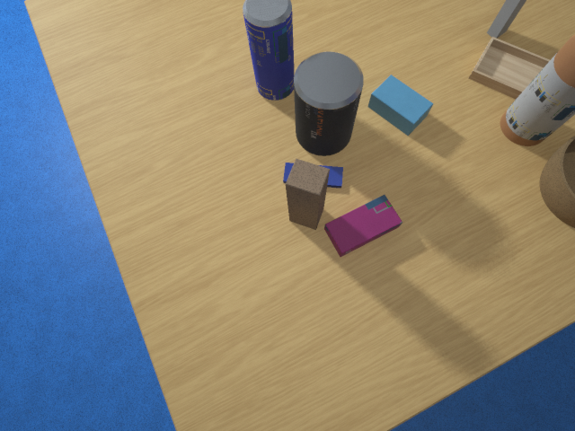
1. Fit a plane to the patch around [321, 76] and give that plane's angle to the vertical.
90 deg.
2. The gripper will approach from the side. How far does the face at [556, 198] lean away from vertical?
5 deg.
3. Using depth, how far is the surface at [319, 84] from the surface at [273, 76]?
9.8 cm.
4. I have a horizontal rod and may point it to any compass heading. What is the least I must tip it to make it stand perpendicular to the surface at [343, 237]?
90 deg.
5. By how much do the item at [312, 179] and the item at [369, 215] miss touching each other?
0.9 cm.
